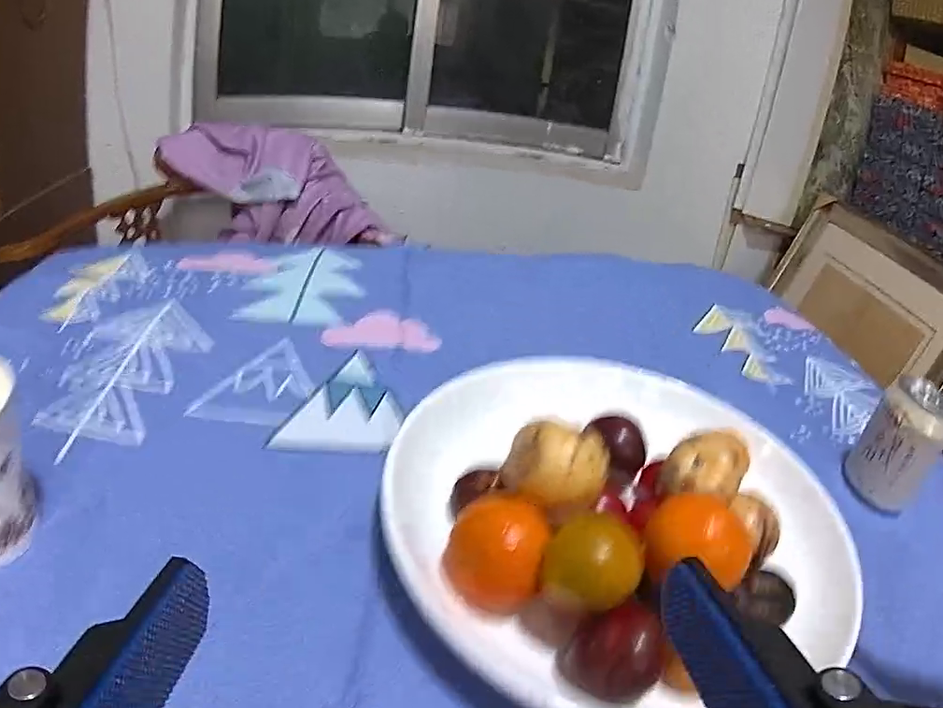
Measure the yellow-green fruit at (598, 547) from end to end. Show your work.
True size ≈ 3.6 cm
Opposite edges: (579, 607), (610, 513)
Size in the image = √((610 - 579)² + (607 - 513)²) = 99 px
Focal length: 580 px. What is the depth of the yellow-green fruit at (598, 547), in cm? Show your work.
Depth = focal length · true size / size in the image = 580 · 3.6 / 99 = 21.1 cm
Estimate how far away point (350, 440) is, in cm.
33.4
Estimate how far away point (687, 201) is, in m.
1.371
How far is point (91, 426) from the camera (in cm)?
31.3
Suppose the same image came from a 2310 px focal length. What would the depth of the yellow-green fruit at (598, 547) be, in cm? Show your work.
Depth = focal length · true size / size in the image = 2310 · 3.6 / 99 = 84.0 cm
